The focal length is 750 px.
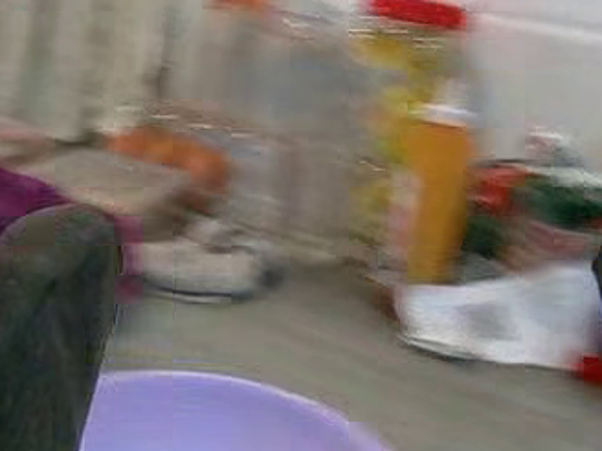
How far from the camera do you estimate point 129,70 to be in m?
0.96

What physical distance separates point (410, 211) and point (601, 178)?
0.496 feet

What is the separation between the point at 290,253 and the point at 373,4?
0.25m

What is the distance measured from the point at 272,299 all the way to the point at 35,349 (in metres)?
0.48

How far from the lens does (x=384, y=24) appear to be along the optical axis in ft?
2.28

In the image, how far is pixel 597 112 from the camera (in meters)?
0.65

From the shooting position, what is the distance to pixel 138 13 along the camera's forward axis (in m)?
0.94

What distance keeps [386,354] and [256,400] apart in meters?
0.22

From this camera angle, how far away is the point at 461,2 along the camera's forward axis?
0.72 meters

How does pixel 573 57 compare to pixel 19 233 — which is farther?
pixel 573 57

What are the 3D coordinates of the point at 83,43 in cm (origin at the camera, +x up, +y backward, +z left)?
(24.9, -100.3, 29.7)

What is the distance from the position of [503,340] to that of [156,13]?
0.61 meters

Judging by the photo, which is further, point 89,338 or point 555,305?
point 555,305

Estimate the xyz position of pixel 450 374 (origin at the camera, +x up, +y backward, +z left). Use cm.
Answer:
(-9.5, -47.8, -9.4)

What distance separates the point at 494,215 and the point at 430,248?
0.06 meters

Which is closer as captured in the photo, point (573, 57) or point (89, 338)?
point (89, 338)

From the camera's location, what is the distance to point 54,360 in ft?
0.24

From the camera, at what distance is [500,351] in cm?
52.4

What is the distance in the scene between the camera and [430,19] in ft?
2.23

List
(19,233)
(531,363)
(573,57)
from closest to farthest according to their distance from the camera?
(19,233), (531,363), (573,57)

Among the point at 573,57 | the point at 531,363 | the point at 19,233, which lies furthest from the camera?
the point at 573,57

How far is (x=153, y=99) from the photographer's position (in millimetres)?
838

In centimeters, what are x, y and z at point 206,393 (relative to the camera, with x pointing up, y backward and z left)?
(-6.4, -28.7, 3.7)
